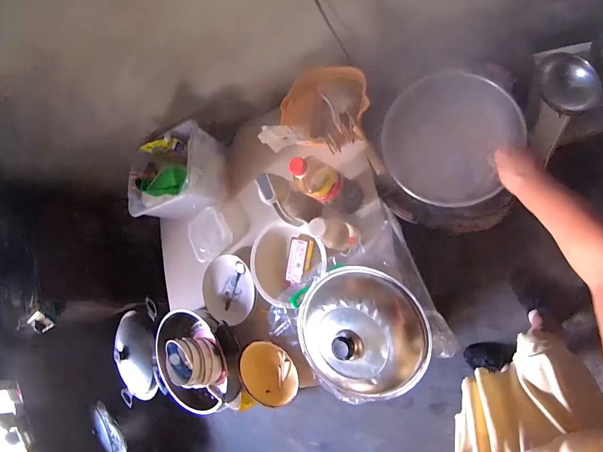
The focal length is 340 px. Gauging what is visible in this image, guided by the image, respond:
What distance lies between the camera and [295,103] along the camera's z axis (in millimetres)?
842

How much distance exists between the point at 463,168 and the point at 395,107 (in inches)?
8.72

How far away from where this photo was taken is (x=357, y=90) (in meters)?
0.767

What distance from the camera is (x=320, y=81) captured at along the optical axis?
2.719ft

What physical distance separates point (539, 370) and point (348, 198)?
0.578 m

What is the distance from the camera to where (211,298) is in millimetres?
993

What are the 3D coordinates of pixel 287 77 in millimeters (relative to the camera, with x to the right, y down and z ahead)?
(-53, -403, 877)

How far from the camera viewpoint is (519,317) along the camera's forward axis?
0.963 m

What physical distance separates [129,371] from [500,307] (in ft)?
4.833

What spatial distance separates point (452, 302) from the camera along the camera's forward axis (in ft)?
3.847

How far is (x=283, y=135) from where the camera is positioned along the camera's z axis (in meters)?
0.798

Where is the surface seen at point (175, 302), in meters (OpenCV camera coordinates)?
(-0.456, 0.264, 1.123)

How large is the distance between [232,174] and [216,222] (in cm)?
18.0

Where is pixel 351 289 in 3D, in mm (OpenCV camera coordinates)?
(98, 127, 669)

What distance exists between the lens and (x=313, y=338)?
0.712m

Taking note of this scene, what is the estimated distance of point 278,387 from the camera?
2.808 feet

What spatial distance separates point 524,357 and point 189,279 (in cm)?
96.8
